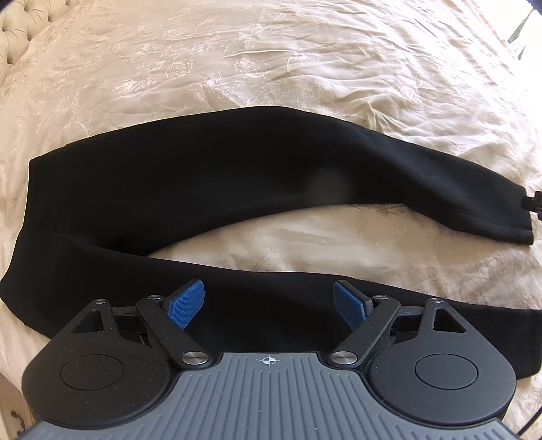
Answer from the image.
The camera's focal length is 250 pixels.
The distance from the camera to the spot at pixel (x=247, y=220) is 23 centimetres.
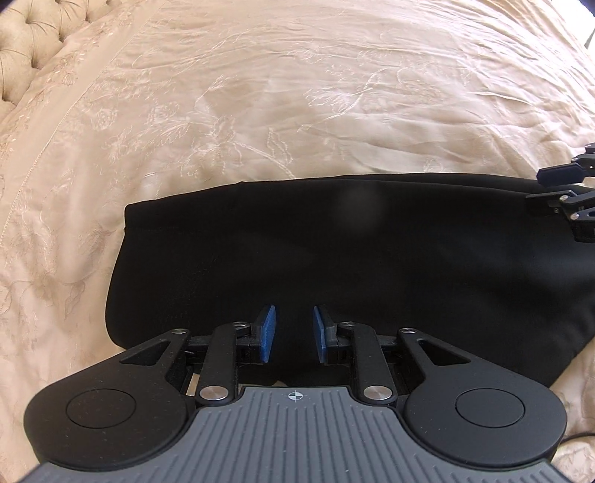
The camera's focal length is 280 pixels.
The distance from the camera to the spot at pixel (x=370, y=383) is 6 centimetres.
